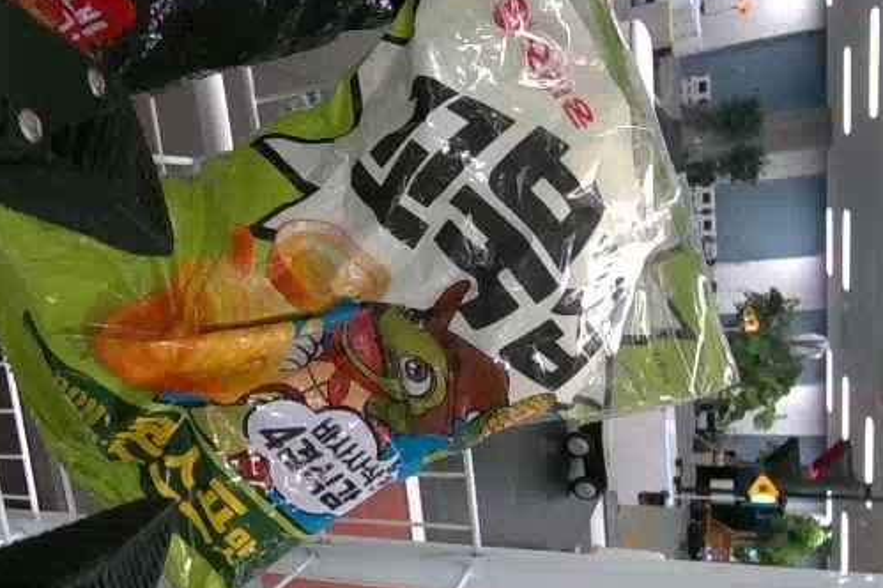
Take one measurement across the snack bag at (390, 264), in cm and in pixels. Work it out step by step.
Real size ≈ 20.5 cm
Edge pixels: (39, 420), (662, 144)
Size in the image = √((662 − 39)² + (420 − 144)²) = 681 px
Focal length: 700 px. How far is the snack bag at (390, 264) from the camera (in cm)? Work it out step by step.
Depth = focal length × real size ÷ size in the image = 700 × 20.5 ÷ 681 = 21.1 cm
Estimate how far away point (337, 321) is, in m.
0.206
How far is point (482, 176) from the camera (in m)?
0.192
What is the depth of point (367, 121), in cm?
19.9
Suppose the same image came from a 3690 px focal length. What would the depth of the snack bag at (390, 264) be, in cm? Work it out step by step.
Depth = focal length × real size ÷ size in the image = 3690 × 20.5 ÷ 681 = 111.1 cm
